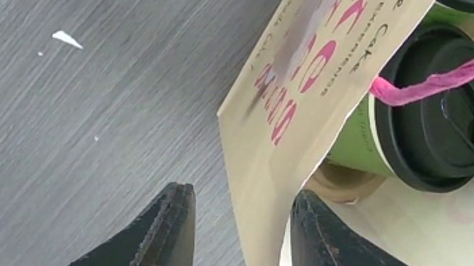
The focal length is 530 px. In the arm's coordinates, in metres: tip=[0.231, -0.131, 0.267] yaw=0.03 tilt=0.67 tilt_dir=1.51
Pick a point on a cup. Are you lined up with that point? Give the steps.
Cup: pixel (432, 142)
Where the gripper would land if it went straight down: (218, 81)
Offset right in the picture ≈ 0.099 m
Offset up in the picture ≈ -0.010 m
Picture right, in the arm's axes = (cos(yaw), sin(yaw)) = (cos(0.03), sin(0.03)) = (1.000, 0.030)
Picture up, in the arm's axes = (-sin(yaw), cos(yaw)) = (-0.030, 1.000)
Move = offset right × picture right + offset up × picture up = 0.099 × (1.000, 0.030) + (-0.010) × (-0.030, 1.000) = (0.099, -0.007) m
Target = tip + move = (0.231, -0.131) + (0.099, -0.007) = (0.330, -0.138) m
Distance to move = √(0.099² + (-0.007)²) = 0.099 m
Lined up (within 0.02 m)? 0.099 ≥ 0.02, so no
